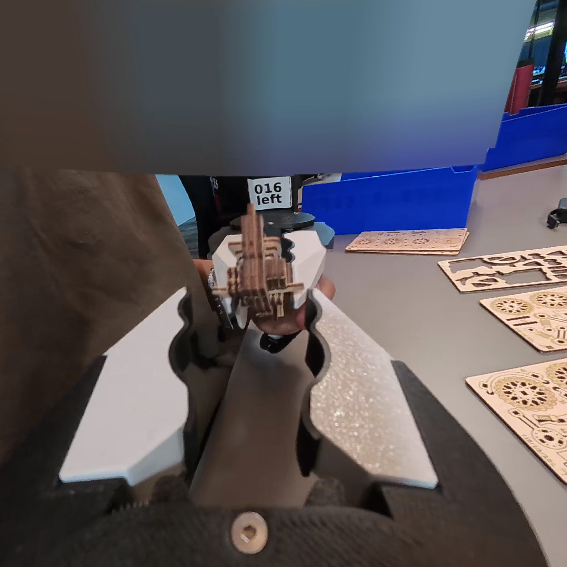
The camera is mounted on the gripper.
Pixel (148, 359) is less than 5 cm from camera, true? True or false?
False.
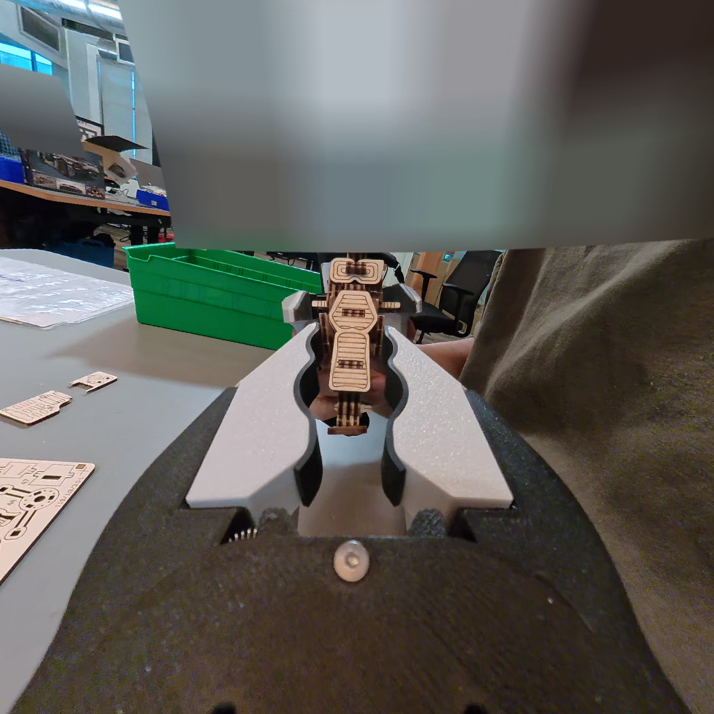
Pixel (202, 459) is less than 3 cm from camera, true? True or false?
False.
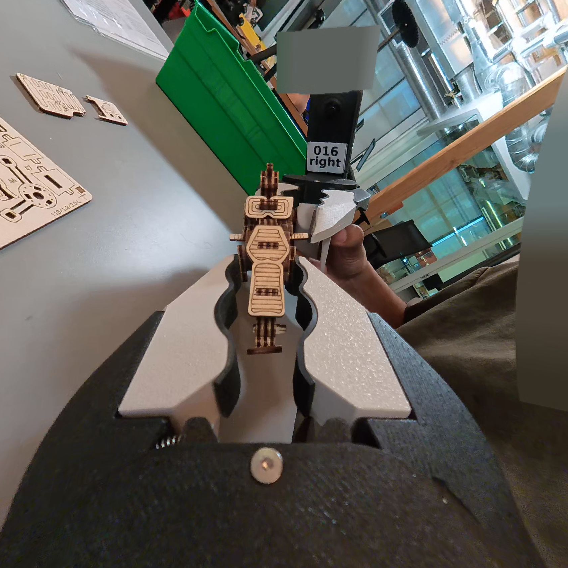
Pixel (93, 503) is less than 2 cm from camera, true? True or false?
False.
